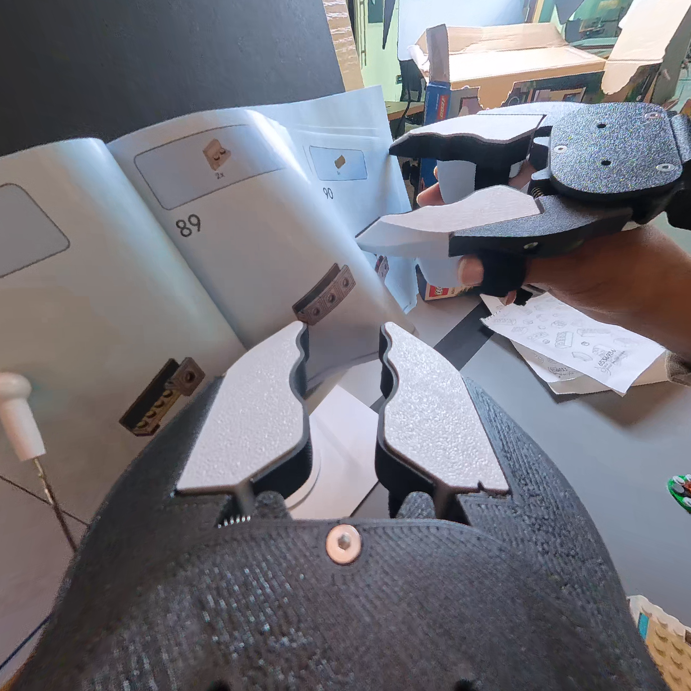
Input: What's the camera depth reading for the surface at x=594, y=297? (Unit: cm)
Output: 16.9cm
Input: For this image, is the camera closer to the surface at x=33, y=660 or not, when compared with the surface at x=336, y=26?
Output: yes
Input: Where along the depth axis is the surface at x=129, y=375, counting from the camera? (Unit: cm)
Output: 10.5cm
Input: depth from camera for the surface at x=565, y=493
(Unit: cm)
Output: 6.2cm
